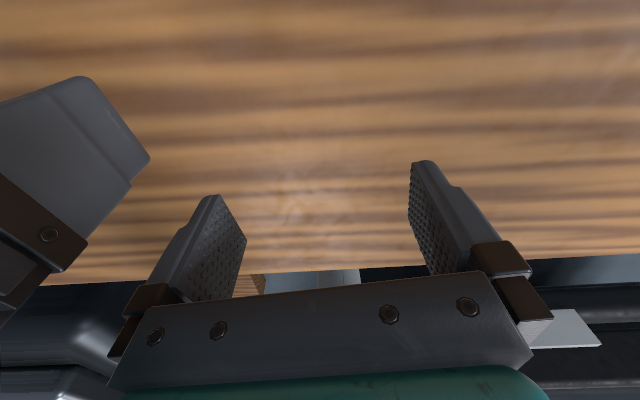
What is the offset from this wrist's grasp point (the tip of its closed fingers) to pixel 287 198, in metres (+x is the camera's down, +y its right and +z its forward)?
(-0.005, -0.032, 0.116)

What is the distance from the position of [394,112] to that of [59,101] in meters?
0.185

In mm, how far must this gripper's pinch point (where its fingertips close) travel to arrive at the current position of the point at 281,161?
101

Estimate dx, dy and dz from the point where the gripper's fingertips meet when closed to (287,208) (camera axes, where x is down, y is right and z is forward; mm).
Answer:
(6, -33, 125)

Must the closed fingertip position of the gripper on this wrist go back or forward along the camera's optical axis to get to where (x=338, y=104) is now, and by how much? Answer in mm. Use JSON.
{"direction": "forward", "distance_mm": 55}

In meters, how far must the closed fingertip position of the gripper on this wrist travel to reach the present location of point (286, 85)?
0.101

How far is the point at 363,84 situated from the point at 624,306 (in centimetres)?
193.3

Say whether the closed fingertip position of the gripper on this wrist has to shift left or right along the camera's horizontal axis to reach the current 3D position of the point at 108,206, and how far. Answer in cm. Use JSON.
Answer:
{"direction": "left", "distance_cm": 7.5}

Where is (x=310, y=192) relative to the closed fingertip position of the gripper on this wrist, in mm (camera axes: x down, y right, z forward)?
(-11, -9, 111)

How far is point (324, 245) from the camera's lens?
0.973 ft

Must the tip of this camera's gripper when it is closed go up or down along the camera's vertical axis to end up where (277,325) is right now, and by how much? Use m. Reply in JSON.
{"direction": "down", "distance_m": 0.028}

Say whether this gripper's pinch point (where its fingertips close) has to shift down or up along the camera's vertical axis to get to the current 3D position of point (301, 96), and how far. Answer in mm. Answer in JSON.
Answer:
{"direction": "up", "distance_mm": 81}

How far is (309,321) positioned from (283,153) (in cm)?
17.1

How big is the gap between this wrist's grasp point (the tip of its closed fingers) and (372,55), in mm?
113

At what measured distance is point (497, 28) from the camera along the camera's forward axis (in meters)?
0.156

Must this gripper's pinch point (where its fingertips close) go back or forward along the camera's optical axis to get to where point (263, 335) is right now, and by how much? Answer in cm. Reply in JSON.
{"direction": "back", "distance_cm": 7.2}

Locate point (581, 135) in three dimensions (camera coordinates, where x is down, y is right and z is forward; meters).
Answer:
(-0.054, 0.220, 0.205)

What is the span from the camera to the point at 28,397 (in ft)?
2.324

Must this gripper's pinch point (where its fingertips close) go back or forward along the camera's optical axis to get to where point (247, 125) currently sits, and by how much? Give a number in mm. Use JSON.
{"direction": "forward", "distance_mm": 65}

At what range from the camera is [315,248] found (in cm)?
30.0
